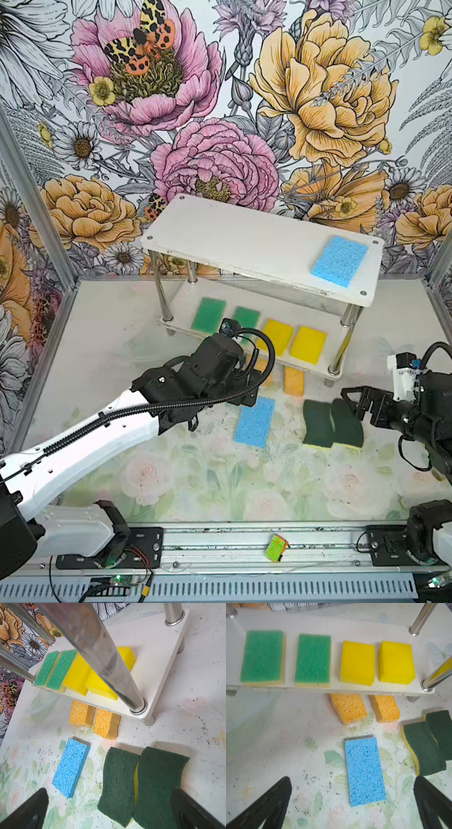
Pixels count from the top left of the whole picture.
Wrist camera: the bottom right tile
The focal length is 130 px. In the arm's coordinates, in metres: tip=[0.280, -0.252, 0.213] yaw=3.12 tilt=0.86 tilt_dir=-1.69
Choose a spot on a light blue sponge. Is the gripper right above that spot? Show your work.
Light blue sponge: pixel (364, 771)
Spot straight below the gripper: (341, 773)
Error right in the picture ≈ 0.047 m
Error up in the picture ≈ 0.004 m
Picture right, in the arm's axes = (cos(yaw), sin(yaw)) = (cos(3.12), sin(3.12)) = (-1.000, 0.022)
Picture up, in the arm's axes = (-sin(yaw), cos(yaw)) = (-0.022, -1.000)
Move = error right × picture right + error up × picture up = 0.047 × (-1.000, 0.022) + 0.004 × (-0.022, -1.000) = (-0.047, -0.003) m
Target = tip + move = (0.280, -0.252) + (-0.047, -0.003) = (0.233, -0.255) m
Length of the move = √((-0.047)² + (-0.003)²) = 0.047 m
Lined up (within 0.02 m)? 0.047 ≥ 0.02, so no
